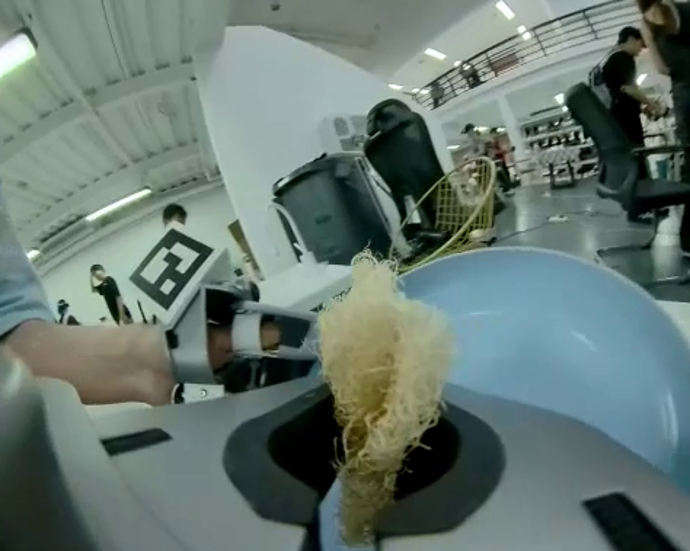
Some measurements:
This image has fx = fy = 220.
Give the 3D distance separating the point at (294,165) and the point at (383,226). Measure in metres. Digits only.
1.53
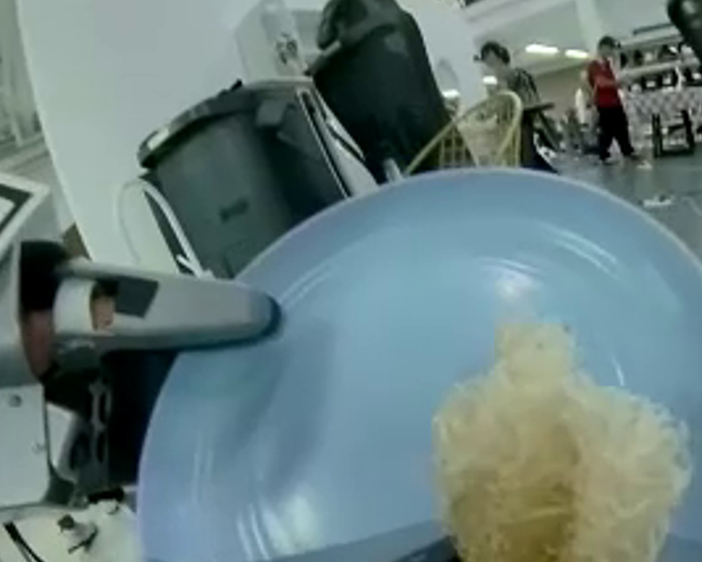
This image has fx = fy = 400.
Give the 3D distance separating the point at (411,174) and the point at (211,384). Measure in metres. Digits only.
1.03
